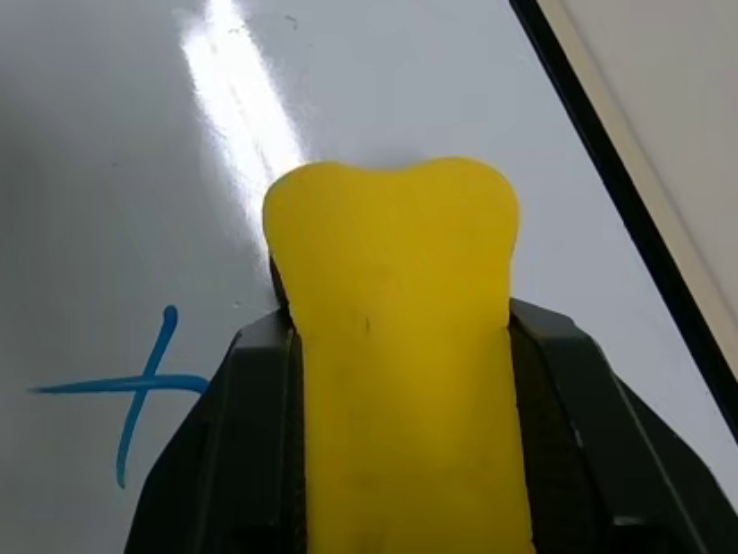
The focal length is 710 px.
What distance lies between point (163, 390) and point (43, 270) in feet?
0.092

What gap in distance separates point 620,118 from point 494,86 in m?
0.025

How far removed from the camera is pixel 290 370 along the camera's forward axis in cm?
8.0

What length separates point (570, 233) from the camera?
12.2cm

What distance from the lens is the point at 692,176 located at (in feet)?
0.434

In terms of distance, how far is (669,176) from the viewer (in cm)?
13.2

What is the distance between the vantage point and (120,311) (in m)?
0.114

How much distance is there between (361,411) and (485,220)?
0.101ft

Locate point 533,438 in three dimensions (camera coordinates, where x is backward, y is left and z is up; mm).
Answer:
(-80, -18, -18)

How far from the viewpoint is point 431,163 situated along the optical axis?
0.318ft

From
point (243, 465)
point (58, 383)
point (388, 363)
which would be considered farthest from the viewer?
point (58, 383)

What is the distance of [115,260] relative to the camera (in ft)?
0.378

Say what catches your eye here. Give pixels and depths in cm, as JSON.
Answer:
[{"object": "small yellow eraser block", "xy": [401, 358], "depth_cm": 8.7}]

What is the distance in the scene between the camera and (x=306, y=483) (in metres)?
0.079

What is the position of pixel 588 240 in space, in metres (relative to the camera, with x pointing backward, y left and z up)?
(-0.122, -0.037, 0.006)

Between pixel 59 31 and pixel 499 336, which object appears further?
pixel 59 31

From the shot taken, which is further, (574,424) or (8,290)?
(8,290)

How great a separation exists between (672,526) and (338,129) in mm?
85
